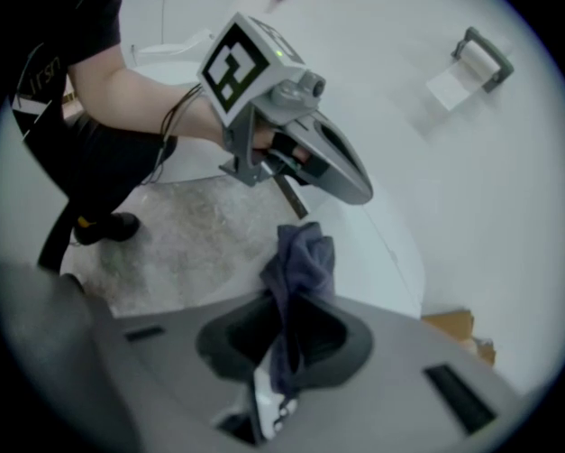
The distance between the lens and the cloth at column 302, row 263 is 11.1 centimeters.
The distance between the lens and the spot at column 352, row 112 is 40.2 centimeters.
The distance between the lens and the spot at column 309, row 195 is 84.6 centimeters.
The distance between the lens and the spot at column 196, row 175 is 61.9 centimeters.
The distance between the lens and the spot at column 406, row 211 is 40.5 centimeters.
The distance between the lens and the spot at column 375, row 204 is 27.6 centimeters.
